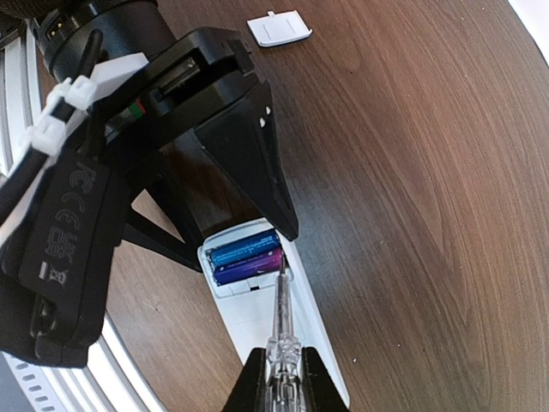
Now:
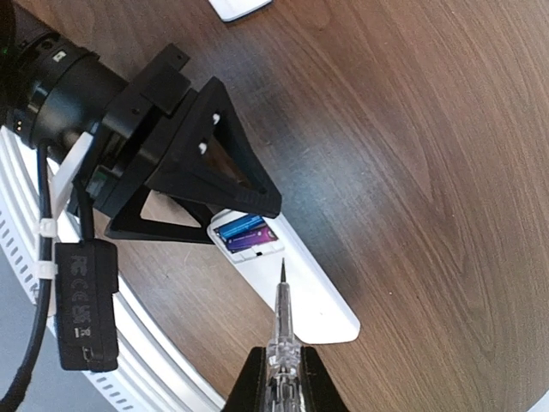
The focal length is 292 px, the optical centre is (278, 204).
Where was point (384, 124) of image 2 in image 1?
[404, 172]
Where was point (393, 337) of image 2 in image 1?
[397, 392]
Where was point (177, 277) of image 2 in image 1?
[169, 312]
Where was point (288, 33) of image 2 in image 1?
[321, 69]
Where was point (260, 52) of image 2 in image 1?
[292, 83]
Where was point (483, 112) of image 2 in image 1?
[488, 170]
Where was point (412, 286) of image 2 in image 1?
[419, 338]
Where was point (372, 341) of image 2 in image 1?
[376, 396]
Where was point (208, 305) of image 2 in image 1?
[200, 347]
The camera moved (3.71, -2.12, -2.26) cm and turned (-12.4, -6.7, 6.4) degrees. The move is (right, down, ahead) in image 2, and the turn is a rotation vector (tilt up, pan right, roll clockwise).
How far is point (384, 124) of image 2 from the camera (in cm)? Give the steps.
Match in image 1: (404, 172)
Lens distortion: too large to triangulate
Depth ≈ 22.9 cm
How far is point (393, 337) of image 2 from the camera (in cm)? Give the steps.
Match in image 1: (397, 392)
Lens distortion: too large to triangulate
Depth ≈ 24.9 cm
